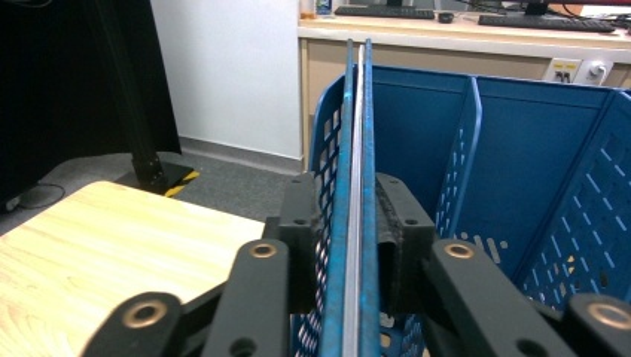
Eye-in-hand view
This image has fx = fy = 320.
(1) How far is the point at (482, 24) from where the picture was taken? Tell me briefly.
Solution: Looking through the camera, the point at (482, 24) is about 1.26 meters away.
(2) How far away does the point at (517, 23) sit from the point where this was shot? Tell me briefly.
Solution: The distance between the lens and the point at (517, 23) is 1.24 meters.
(3) Depth to the point at (594, 79), please. Tell me briefly.
Solution: Looking through the camera, the point at (594, 79) is about 1.06 meters away.
